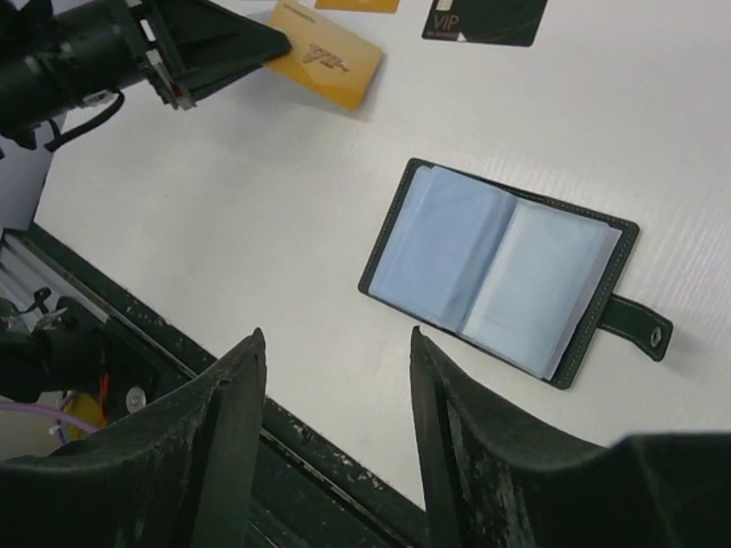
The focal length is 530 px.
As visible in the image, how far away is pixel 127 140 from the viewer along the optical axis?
1.878 ft

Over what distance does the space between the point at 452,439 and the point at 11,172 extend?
77.8 cm

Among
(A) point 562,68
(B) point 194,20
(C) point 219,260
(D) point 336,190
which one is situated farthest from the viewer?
(C) point 219,260

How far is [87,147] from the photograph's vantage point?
0.615 meters

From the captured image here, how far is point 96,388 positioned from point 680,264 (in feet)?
1.725

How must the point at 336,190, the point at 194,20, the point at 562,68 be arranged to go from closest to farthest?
the point at 562,68 < the point at 194,20 < the point at 336,190

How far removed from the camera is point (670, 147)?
29.1cm

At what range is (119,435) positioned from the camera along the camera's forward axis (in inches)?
3.15

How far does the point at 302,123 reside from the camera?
1.438 ft

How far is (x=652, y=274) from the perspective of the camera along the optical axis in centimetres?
28.9

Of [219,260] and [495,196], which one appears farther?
[219,260]

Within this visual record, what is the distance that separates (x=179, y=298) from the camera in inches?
19.54

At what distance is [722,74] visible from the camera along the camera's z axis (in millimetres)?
282

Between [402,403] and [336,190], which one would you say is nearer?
[402,403]

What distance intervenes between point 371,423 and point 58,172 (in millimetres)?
530

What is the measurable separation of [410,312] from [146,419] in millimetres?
277

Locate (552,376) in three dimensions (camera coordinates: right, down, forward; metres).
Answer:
(0.110, 0.060, 0.306)

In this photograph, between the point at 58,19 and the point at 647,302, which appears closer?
the point at 647,302

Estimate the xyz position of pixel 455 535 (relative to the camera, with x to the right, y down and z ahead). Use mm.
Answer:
(14, 41, 82)

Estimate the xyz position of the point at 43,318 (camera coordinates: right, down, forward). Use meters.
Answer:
(-0.359, 0.049, 0.573)

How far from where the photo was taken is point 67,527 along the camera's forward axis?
51mm

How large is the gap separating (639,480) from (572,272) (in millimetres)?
295

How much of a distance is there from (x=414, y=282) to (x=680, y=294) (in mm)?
156
